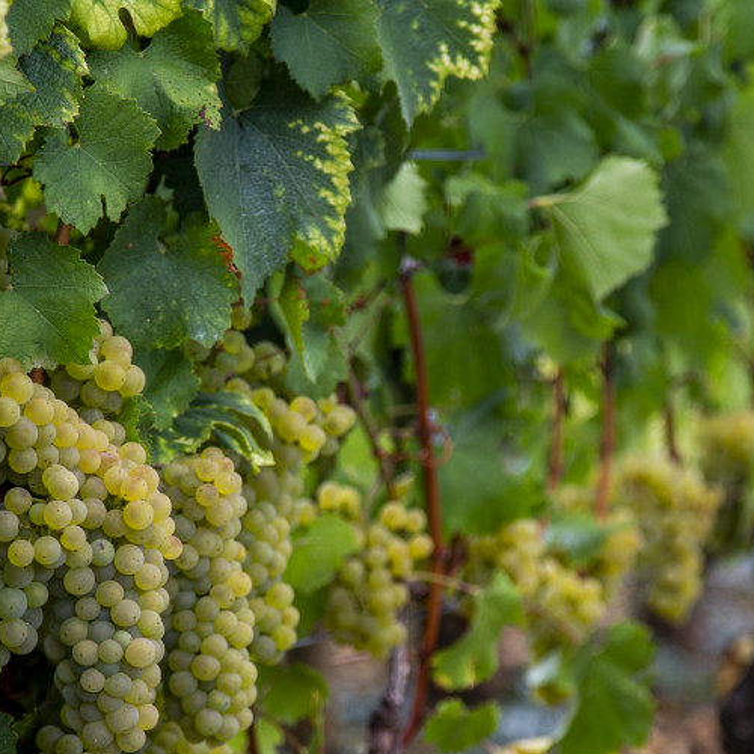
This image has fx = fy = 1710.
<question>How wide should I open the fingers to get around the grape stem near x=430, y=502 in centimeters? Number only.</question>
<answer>0.9</answer>
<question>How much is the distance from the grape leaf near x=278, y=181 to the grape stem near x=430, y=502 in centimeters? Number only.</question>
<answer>32.7</answer>
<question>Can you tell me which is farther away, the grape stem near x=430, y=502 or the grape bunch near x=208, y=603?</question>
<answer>grape stem</answer>
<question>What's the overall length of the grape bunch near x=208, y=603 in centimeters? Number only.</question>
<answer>14.8</answer>
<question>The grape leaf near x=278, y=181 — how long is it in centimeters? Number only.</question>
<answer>11.2</answer>
